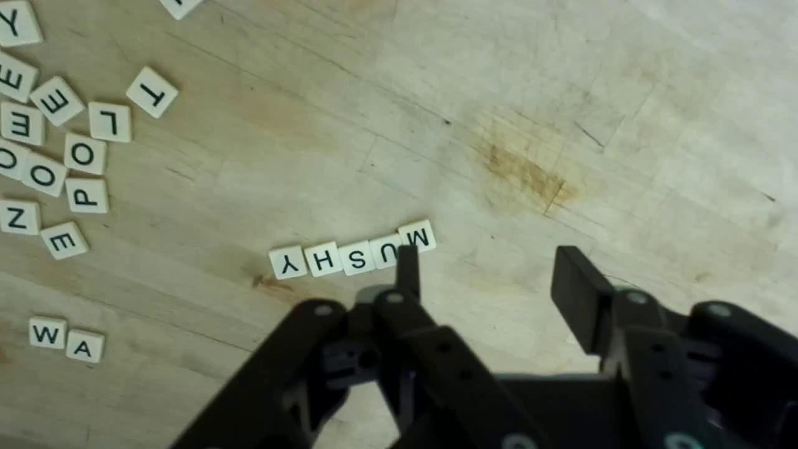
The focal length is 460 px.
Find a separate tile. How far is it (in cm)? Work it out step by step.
Location: (20, 217)
Opposite edges: (18, 233), (21, 201)
Size in the image = √((21 − 18)² + (233 − 201)²) = 32 px
Actual size ≈ 1.8 cm
Depth = focal length × actual size ÷ size in the image = 460 × 1.8 ÷ 32 = 25.9 cm
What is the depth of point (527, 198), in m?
0.268
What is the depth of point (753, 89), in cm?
25.5
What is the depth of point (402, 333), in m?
0.105
